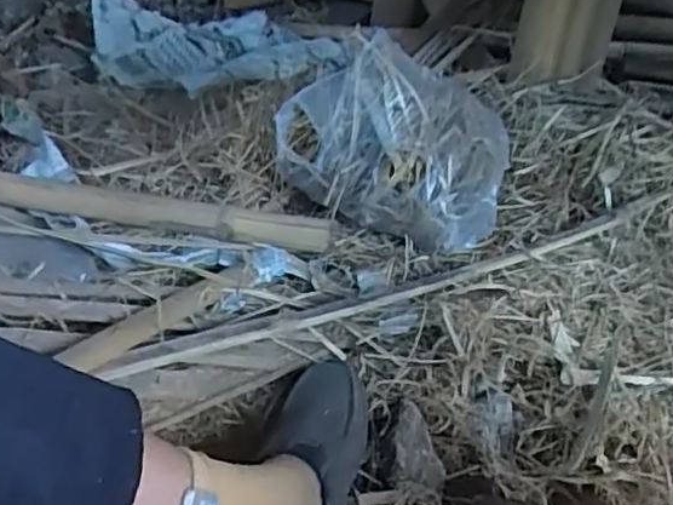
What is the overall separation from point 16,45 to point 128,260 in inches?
27.16

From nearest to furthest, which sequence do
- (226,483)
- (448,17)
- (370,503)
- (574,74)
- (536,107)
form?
1. (226,483)
2. (370,503)
3. (536,107)
4. (574,74)
5. (448,17)

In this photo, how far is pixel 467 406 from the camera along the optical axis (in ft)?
2.49

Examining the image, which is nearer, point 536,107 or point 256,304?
point 256,304

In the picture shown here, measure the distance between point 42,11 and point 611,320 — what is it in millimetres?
1277

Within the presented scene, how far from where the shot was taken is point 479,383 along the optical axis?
785mm

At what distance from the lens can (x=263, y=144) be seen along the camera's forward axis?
990mm

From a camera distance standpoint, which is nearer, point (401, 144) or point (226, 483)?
point (226, 483)

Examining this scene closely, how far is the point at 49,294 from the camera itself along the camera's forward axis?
75.5 centimetres

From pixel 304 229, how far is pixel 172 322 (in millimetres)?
221

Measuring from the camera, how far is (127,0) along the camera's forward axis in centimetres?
132.2

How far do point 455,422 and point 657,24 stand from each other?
1.10m

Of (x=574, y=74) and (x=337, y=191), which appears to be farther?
(x=574, y=74)

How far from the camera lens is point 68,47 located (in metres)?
1.41

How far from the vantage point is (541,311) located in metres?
0.82

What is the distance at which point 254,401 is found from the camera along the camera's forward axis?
2.445ft

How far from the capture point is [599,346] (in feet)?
2.71

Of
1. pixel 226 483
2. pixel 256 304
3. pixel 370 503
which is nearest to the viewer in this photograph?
pixel 226 483

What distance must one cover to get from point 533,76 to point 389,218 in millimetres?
474

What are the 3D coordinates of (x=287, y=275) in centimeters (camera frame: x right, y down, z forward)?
(-5.9, 2.8, 86.3)

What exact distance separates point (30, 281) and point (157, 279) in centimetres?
13.4

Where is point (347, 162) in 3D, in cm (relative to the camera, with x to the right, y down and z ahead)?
(1.5, -11.4, 91.5)

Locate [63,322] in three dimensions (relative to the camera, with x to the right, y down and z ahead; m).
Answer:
(-0.271, 0.070, 0.721)
